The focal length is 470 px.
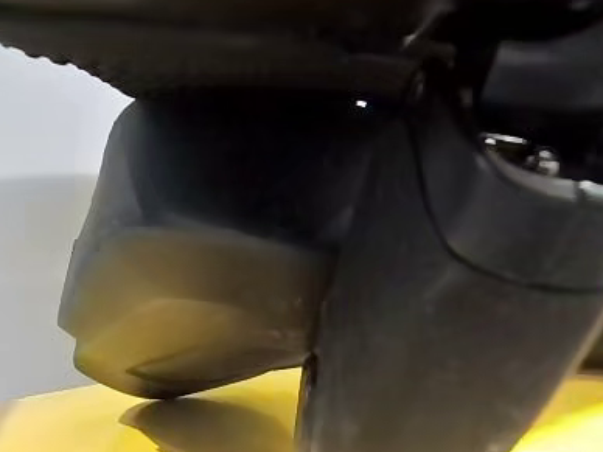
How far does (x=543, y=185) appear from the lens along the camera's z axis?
0.176 feet

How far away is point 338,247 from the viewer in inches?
3.30

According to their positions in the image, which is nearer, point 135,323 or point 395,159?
point 395,159

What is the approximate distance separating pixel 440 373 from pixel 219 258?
0.042 metres

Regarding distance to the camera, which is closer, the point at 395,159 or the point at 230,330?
the point at 395,159

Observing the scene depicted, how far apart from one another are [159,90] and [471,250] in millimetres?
57

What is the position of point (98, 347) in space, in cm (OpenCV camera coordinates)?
(-5.5, 3.3, 13.0)

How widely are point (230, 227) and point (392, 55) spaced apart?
0.135 ft

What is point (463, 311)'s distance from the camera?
64 millimetres

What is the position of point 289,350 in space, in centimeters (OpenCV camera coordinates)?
(-0.3, 2.7, 10.4)

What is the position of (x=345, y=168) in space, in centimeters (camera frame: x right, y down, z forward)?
(0.8, -1.0, 8.4)

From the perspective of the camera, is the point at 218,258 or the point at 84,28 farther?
the point at 218,258

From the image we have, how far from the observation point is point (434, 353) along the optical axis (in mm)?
69

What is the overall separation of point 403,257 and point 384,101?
0.084ft

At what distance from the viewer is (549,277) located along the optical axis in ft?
0.191

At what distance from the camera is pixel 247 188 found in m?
0.086

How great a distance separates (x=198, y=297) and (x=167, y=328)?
0.078 feet

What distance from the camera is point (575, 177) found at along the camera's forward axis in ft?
0.193

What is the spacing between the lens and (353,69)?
0.064 meters

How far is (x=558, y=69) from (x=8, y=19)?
6.8 cm

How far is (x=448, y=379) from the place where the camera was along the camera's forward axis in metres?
0.070
